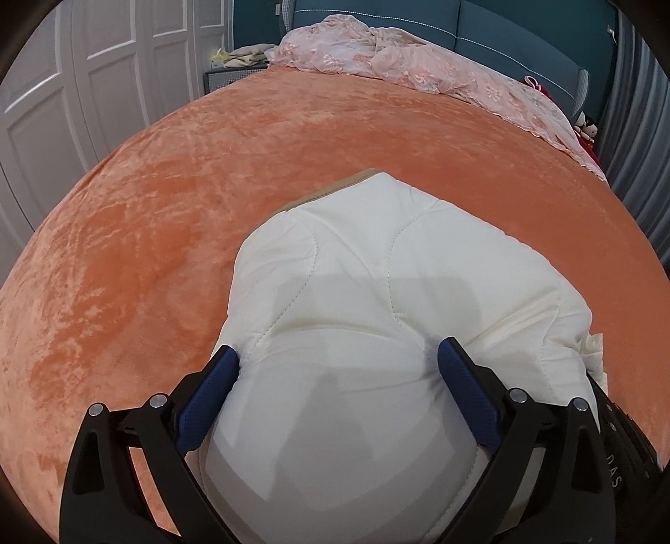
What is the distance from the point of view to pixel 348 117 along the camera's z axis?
41.2cm

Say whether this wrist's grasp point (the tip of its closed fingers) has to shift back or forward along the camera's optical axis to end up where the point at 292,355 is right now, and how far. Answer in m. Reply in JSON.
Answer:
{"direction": "back", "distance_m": 0.032}

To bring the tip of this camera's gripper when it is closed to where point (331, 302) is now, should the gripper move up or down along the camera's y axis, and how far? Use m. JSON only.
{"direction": "up", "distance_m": 0.022}

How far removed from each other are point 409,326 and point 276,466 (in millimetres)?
82

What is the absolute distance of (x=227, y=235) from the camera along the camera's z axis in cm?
20.0

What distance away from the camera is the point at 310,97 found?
49.8cm

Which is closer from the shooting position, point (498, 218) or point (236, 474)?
point (236, 474)

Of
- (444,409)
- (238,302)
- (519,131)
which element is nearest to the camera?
(444,409)

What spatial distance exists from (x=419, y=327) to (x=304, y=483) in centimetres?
8.3

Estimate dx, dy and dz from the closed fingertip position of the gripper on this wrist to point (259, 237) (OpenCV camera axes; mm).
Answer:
(-41, -54, 6)

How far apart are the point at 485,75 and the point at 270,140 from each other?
108.4 cm

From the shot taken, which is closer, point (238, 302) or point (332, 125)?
point (238, 302)

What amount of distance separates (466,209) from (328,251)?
0.215 metres

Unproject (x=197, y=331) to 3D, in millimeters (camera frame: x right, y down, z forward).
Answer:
(-89, 39, 145)

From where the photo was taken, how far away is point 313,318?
0.107 m

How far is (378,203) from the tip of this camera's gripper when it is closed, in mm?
75

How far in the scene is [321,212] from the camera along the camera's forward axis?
13.4cm

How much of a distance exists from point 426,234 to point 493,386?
82mm

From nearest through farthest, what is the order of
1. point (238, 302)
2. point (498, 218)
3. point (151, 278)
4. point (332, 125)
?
point (238, 302) → point (151, 278) → point (498, 218) → point (332, 125)

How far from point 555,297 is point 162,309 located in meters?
0.251

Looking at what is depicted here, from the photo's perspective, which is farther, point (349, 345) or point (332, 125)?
point (332, 125)

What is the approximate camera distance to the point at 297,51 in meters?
0.775

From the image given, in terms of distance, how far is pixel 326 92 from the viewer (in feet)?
1.797

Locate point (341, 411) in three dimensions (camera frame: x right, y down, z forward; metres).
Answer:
(0.002, 0.052, 0.086)

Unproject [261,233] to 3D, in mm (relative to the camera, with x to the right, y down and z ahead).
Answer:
(-41, -21, 138)

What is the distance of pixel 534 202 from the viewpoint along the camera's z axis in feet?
1.009

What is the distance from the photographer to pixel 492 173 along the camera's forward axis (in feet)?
1.116
